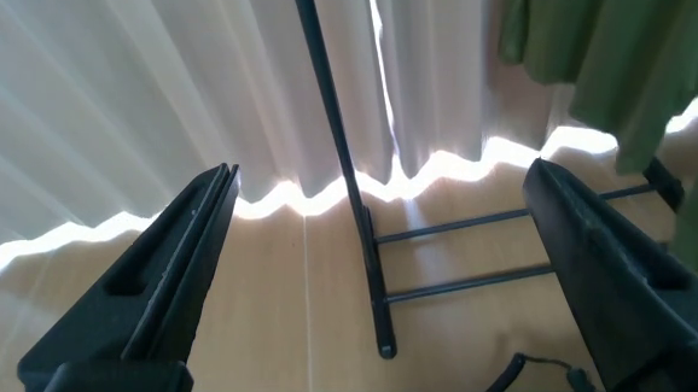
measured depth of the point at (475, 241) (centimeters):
85
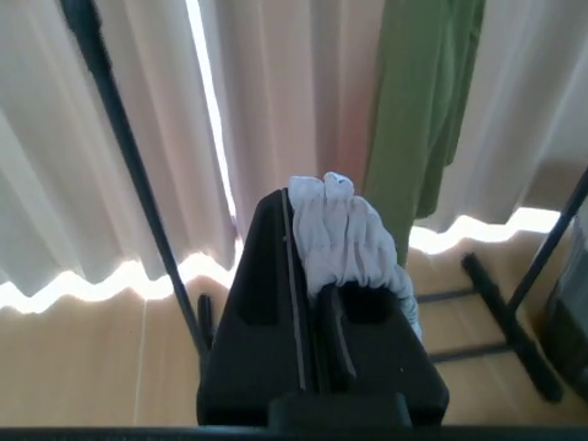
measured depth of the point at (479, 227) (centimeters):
104
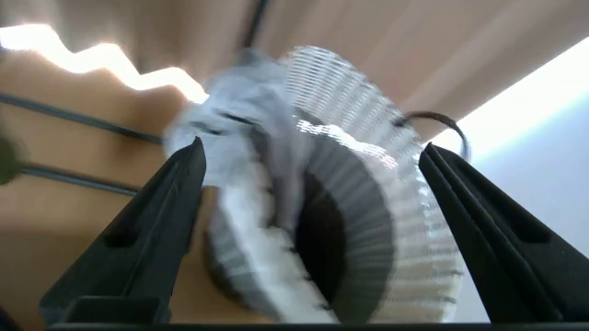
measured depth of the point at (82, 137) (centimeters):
61
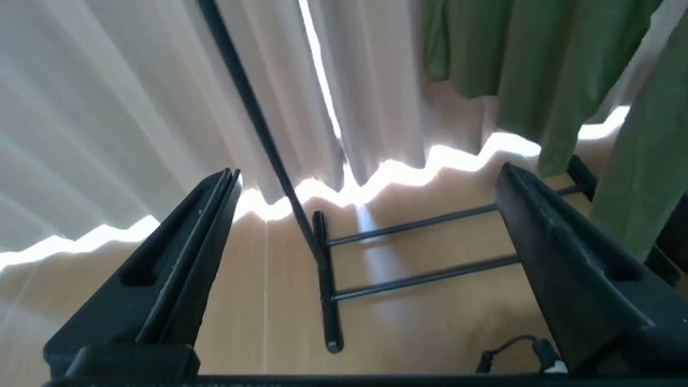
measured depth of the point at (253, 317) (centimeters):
78
